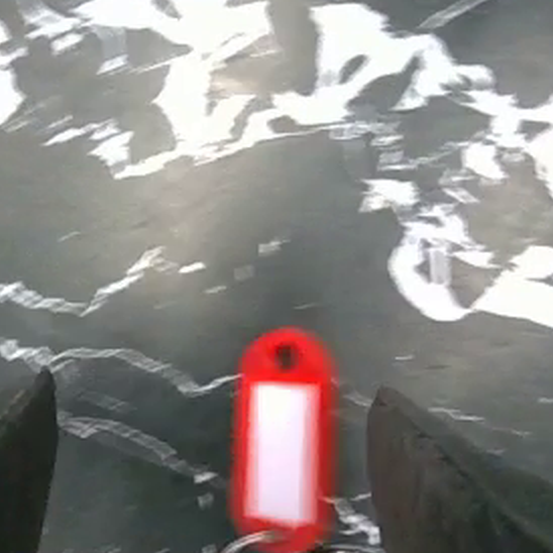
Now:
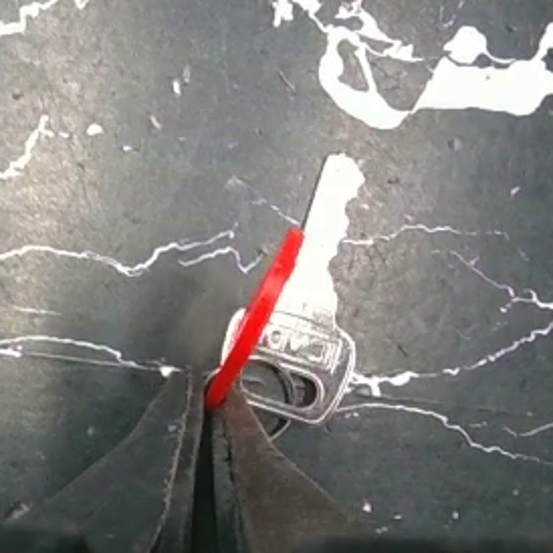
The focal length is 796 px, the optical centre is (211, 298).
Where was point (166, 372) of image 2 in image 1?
[199, 480]
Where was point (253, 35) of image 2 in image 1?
[343, 217]
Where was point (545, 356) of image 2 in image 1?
hidden
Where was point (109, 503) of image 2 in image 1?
on the gripper
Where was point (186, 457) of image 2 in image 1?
on the gripper
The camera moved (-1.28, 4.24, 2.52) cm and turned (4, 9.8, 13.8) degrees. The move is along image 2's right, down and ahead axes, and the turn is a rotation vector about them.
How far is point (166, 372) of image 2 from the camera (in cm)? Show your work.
In image 1: (199, 480)
Lens distortion: small
Without the rotation = (199, 480) rotated by (-4, -9.8, -13.8) degrees = (113, 556)
Parallax in y = 556 - 372 = 184 px
Pixels from centre = 556 - 298 = 258 px
Depth = (focal length * move down - pixels from centre * move ahead) / parallax = (796 * 4.24 - 258 * 2.52) / 184 = (3375.04 - 650.16) / 184 = 2724.88 / 184 = 14.8 cm
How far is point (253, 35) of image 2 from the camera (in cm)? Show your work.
In image 1: (343, 217)
Lens distortion: small
Without the rotation = (343, 217) rotated by (-4, -9.8, -13.8) degrees = (191, 261)
Parallax in y = 261 - 35 = 226 px
Pixels from centre = 261 - 298 = -37 px
Depth = (focal length * move down - pixels from centre * move ahead) / parallax = (796 * 4.24 - (-37) * 2.52) / 226 = (3375.04 - (-93.24)) / 226 = 3468.28 / 226 = 15.3 cm
